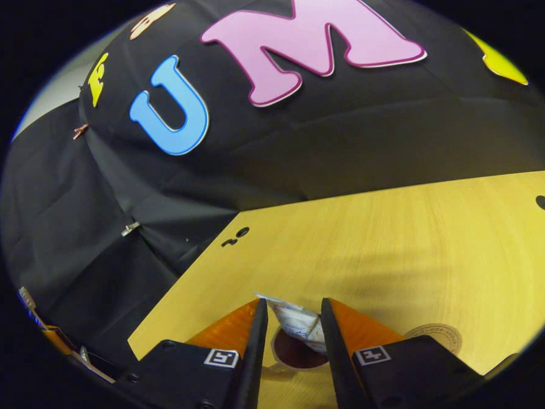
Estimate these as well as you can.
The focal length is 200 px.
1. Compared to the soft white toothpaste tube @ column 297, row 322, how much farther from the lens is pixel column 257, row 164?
approx. 407 millimetres
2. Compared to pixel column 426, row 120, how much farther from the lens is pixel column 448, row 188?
approx. 59 millimetres
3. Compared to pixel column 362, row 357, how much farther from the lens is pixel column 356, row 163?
approx. 395 millimetres
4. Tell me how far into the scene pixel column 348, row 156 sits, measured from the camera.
approx. 440 millimetres
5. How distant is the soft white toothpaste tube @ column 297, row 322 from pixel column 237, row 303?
approx. 284 millimetres
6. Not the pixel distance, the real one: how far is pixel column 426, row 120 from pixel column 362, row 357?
approx. 459 millimetres
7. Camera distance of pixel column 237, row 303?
approx. 381 millimetres
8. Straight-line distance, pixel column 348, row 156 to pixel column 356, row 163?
approx. 33 millimetres
